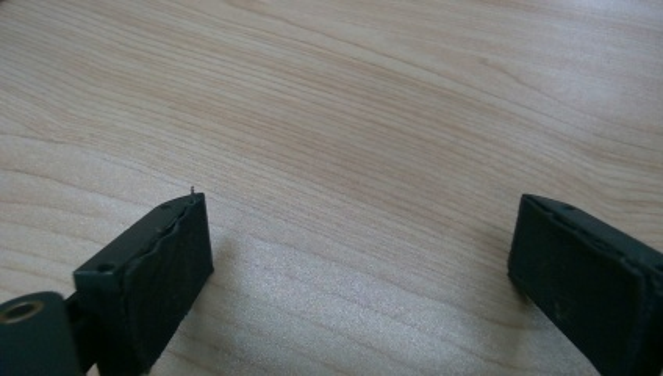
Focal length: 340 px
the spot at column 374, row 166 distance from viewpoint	11.5 centimeters
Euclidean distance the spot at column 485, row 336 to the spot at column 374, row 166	5.9 centimeters
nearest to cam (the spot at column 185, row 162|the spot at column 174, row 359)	The spot at column 174, row 359
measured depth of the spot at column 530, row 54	14.0 centimeters
